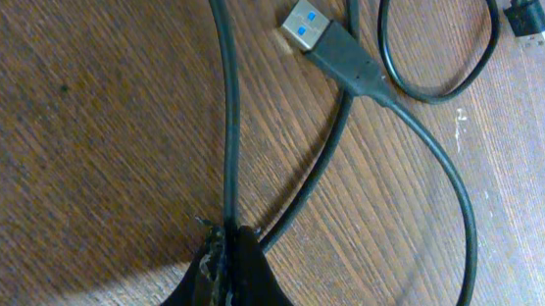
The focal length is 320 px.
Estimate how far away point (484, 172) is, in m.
0.17
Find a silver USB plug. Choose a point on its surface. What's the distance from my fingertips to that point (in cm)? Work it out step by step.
Where the fingertips would meet: at (233, 242), depth ≈ 9.5 cm
Silver USB plug: at (305, 25), depth ≈ 10.4 cm
Ahead = object depth − fingertip depth = 10.4 − 9.5 = 0.9 cm
Right of the fingertips ≈ 2.3 cm
Down from the fingertips ≈ -6.8 cm
Straight-line distance = √(ahead² + right² + down²) = √(0.9² + 2.3² + (-6.8)²) = 7.2 cm
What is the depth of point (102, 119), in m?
0.08
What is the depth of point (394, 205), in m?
0.14
